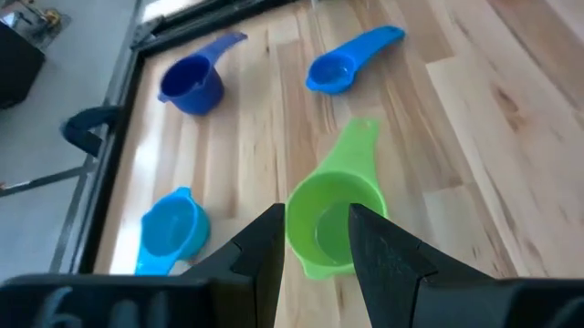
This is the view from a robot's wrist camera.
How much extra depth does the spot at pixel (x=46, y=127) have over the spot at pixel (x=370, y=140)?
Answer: Something like 81.2 inches.
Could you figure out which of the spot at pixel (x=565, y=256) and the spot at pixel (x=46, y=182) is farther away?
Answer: The spot at pixel (x=46, y=182) is the farther one.
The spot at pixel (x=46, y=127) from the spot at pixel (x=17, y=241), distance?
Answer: They're about 39.5 inches apart.
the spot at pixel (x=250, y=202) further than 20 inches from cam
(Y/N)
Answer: N.
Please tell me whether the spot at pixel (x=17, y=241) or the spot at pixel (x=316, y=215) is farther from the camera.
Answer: The spot at pixel (x=17, y=241), I'd say.
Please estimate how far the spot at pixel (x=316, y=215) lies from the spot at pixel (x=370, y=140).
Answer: Somewhere around 3.2 inches.
